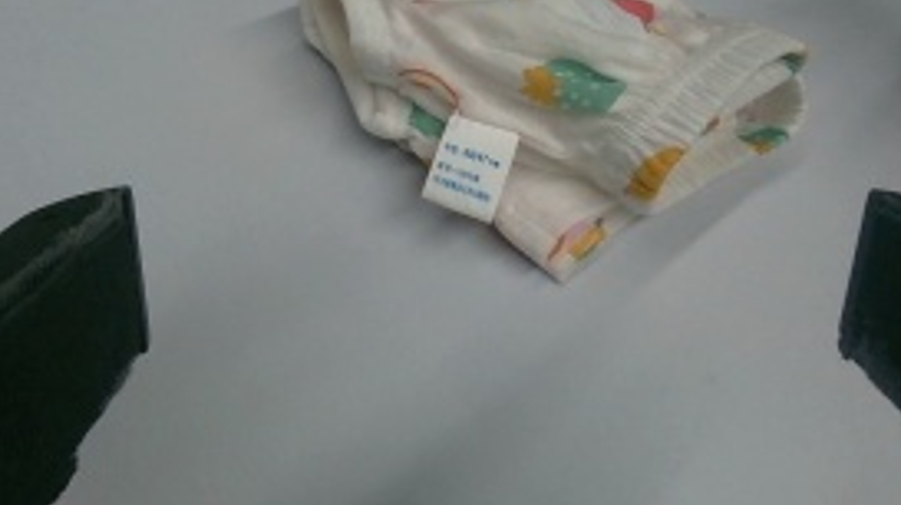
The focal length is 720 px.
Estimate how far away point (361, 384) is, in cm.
17.0
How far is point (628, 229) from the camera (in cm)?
21.9
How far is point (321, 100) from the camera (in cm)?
23.2
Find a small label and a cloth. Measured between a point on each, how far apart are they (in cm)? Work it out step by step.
Small label: pixel (470, 166), depth ~ 20.7 cm
Cloth: pixel (513, 28), depth ~ 21.3 cm
Gap across the image ~ 4.3 cm
Depth gap = 21.3 - 20.7 = 0.6 cm
Total distance = sqrt(gap across the image**2 + depth gap**2) = sqrt(4.3**2 + 0.6**2) = 4.3 cm
